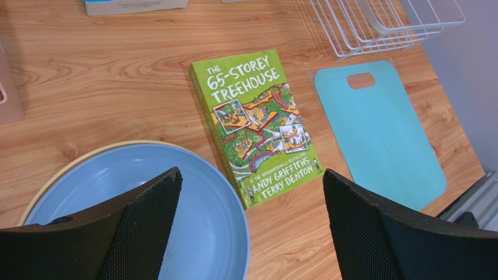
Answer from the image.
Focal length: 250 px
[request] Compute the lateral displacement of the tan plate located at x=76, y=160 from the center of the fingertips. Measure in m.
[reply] left 0.16m
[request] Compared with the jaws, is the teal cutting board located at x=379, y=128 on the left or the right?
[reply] right
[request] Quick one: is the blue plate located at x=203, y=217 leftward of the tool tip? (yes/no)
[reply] yes
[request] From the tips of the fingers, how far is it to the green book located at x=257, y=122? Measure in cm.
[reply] about 19cm
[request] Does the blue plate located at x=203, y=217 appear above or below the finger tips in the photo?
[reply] below
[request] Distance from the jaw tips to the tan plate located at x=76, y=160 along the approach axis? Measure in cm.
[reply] about 5cm
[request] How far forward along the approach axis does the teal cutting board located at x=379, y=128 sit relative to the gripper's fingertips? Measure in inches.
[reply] about 10in
